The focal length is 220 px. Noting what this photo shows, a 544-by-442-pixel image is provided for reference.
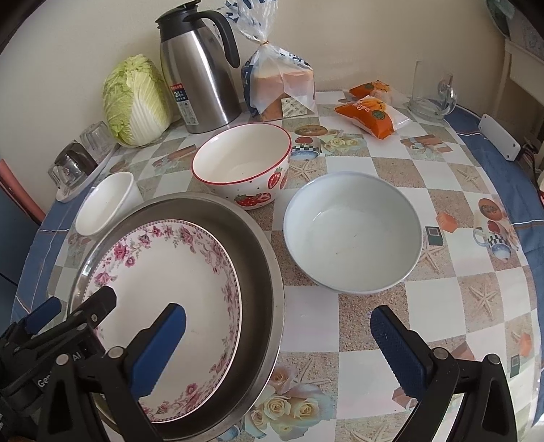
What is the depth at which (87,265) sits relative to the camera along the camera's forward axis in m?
0.185

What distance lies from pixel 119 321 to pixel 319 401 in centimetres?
20.4

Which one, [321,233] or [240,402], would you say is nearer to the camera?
[240,402]

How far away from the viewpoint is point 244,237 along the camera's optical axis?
177mm

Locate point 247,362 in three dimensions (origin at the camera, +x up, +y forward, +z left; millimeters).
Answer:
(-87, 117, 16)

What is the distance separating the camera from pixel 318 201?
0.665 feet

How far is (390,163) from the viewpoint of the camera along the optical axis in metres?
0.276

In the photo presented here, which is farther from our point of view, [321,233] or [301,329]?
[321,233]

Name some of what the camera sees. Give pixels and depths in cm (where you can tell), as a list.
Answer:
- red-rimmed strawberry bowl [243, 166]: 30.8 cm
- pale round bowl [352, 231]: 20.2 cm
- glass jug [431, 93]
- white power strip [500, 137]

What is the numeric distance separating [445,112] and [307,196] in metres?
0.369

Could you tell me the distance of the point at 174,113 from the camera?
460 mm

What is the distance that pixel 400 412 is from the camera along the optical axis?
0.350 feet

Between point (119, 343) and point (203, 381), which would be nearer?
point (203, 381)

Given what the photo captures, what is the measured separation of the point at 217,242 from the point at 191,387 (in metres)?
0.116

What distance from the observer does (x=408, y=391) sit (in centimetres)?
5.4

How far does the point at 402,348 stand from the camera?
2.61 inches

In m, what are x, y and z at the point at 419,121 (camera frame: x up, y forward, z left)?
(0.205, 0.338, -0.289)

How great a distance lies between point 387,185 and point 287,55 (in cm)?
30.2
